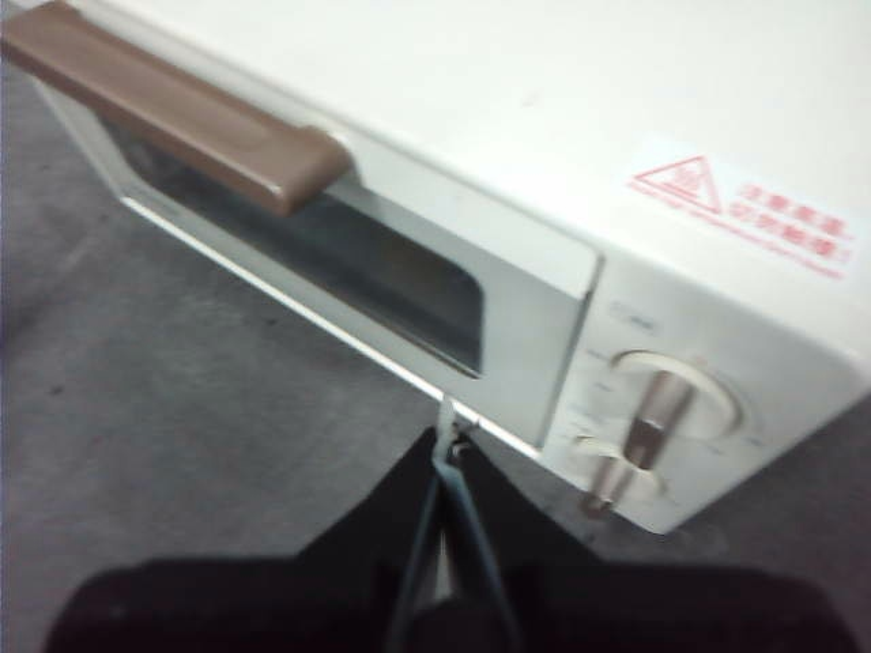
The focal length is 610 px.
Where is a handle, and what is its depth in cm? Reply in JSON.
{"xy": [279, 163], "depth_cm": 17.1}
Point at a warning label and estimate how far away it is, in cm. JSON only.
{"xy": [799, 230], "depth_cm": 14.0}
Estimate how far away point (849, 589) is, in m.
0.28
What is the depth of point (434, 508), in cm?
10.5
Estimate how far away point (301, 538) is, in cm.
30.2
